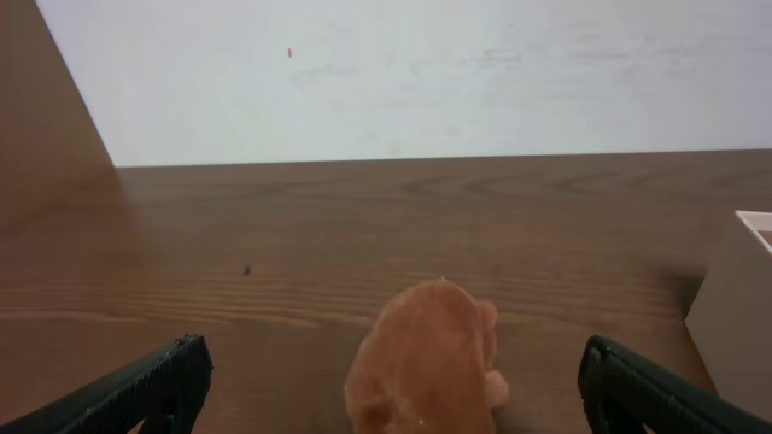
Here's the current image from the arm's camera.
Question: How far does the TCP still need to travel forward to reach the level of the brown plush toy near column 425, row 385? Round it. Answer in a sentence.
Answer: The remaining forward travel before the fingers are even with the brown plush toy near column 425, row 385 is 3 in.

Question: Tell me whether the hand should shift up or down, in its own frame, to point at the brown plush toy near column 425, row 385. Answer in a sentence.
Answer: For pointing at the brown plush toy near column 425, row 385, the required vertical shift in gripper coordinates is down.

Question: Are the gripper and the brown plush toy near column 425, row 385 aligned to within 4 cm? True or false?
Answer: False

